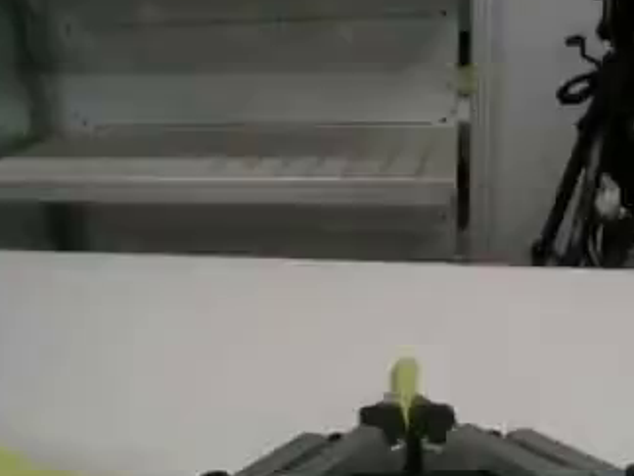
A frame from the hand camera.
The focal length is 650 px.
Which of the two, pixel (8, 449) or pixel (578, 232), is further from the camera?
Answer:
Pixel (578, 232).
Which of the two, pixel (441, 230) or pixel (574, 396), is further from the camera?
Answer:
Pixel (441, 230).
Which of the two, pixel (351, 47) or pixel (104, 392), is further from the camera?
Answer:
Pixel (351, 47).
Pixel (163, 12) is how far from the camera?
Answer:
~1364 mm.
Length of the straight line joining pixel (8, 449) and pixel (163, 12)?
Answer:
~1172 mm.
